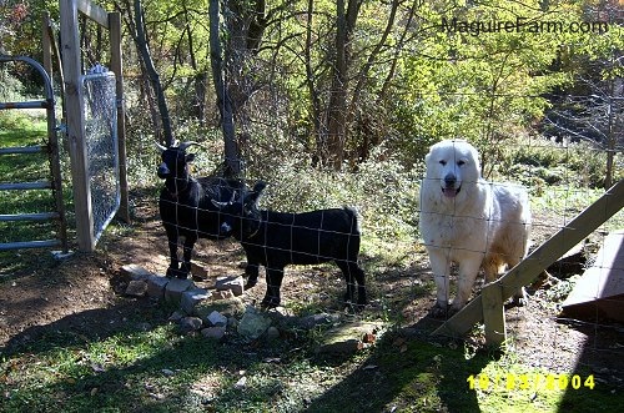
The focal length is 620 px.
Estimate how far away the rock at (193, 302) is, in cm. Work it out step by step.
Edges: (206, 290), (186, 313)
Physical size: about 28.9 cm
Size in the image = sqrt((206 - 186)^2 + (313 - 290)^2) = 30 px
Distance = focal length * physical size / size in the image = 620 * 28.9 / 30 = 597.3 cm
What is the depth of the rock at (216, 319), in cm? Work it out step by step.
Edges: (206, 318), (227, 318)
Physical size: about 18.6 cm
Size in the image = 227 - 206 = 21 px
Distance = focal length * physical size / size in the image = 620 * 18.6 / 21 = 549.1 cm
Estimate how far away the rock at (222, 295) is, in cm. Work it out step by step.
Edges: (212, 295), (233, 294)
Physical size: about 21.2 cm
Size in the image = sqrt((233 - 212)^2 + (295 - 294)^2) = 21 px
Distance = focal length * physical size / size in the image = 620 * 21.2 / 21 = 625.9 cm
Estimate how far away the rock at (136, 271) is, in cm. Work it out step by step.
Edges: (121, 273), (152, 273)
Physical size: about 32.0 cm
Size in the image = 152 - 121 = 31 px
Distance = focal length * physical size / size in the image = 620 * 32.0 / 31 = 640.0 cm
